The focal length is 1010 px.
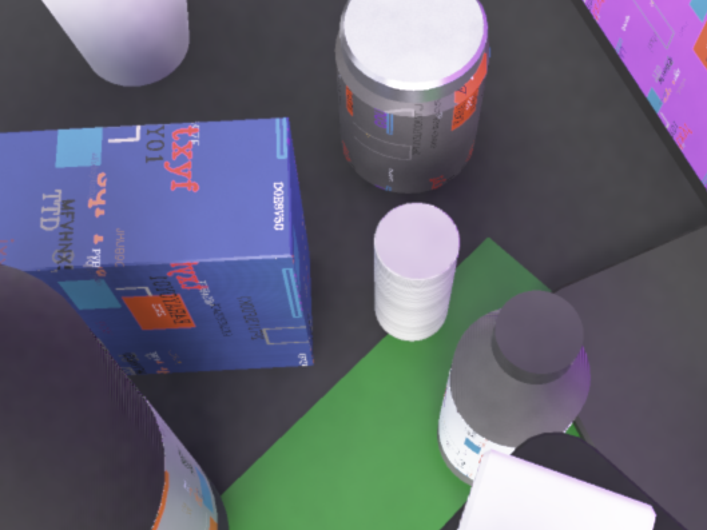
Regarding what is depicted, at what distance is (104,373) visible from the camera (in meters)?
0.261

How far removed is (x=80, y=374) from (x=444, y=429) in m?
0.227

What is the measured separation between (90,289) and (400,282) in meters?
0.130

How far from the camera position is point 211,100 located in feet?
1.847

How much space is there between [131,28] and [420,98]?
0.160 m

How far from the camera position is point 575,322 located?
34.5 centimetres

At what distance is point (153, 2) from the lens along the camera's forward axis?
50.0 centimetres

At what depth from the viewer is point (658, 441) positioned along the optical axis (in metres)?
0.473

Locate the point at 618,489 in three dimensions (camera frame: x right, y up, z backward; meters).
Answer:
(0.069, -0.059, -0.265)

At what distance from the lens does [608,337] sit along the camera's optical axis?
493 mm

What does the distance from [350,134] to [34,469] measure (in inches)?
11.90

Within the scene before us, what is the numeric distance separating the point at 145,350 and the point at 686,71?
0.878 feet

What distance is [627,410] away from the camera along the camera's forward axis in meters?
0.479

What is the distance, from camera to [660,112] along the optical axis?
0.454 m

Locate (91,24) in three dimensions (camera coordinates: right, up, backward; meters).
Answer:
(-0.130, 0.119, -0.501)

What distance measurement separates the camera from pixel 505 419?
1.219ft

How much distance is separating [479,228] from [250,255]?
186 millimetres

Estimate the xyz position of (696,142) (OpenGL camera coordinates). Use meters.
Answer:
(0.147, 0.053, -0.434)
